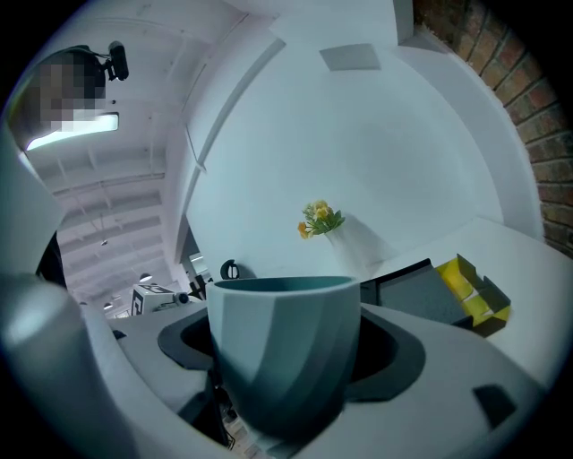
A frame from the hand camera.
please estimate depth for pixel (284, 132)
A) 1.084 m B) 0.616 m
B
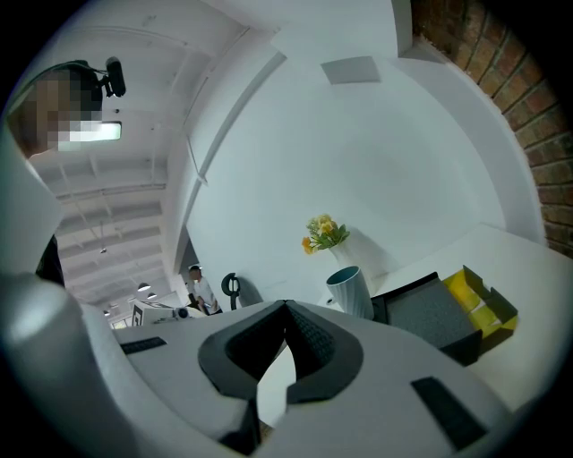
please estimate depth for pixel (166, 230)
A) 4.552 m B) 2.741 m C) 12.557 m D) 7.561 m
B
